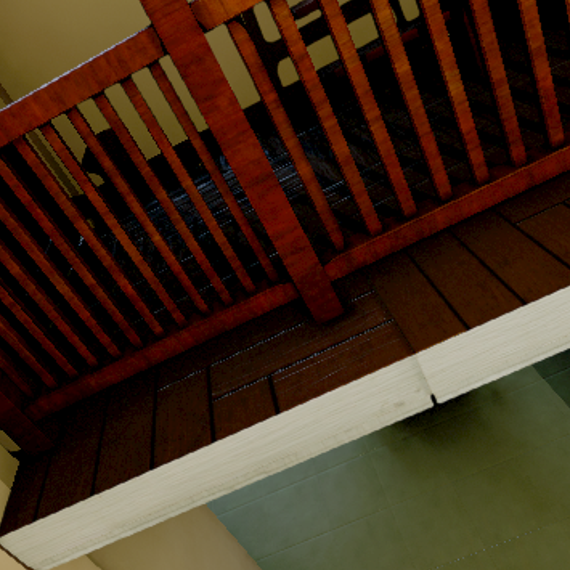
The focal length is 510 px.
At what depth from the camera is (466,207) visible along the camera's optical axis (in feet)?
4.72

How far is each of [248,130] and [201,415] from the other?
31.3 inches

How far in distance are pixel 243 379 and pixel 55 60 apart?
2149 millimetres

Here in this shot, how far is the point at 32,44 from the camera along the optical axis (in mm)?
2492

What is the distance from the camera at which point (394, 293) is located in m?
1.53

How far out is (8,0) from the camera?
2358 millimetres

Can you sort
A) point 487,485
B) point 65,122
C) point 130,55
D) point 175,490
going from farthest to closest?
point 487,485, point 65,122, point 175,490, point 130,55

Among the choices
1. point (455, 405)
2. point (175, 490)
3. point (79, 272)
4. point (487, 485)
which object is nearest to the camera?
point (79, 272)

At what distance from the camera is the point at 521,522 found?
156 inches

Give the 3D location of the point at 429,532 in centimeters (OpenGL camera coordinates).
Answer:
(100, -174, -413)

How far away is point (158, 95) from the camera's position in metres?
2.78

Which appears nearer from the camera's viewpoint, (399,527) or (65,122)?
(65,122)

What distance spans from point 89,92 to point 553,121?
3.82ft

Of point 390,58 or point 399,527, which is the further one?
point 399,527

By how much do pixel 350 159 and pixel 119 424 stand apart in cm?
104

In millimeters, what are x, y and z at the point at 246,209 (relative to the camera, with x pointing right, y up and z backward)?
(-186, 356, -2321)

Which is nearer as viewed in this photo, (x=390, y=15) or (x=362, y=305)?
(x=390, y=15)

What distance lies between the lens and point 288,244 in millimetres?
1386

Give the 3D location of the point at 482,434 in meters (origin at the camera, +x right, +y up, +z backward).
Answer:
(1.53, -1.14, -4.50)

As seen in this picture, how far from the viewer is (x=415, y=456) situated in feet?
15.0

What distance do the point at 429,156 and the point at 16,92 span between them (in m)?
2.37

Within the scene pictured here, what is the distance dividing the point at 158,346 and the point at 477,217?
103 centimetres

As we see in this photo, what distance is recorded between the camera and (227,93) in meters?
1.13
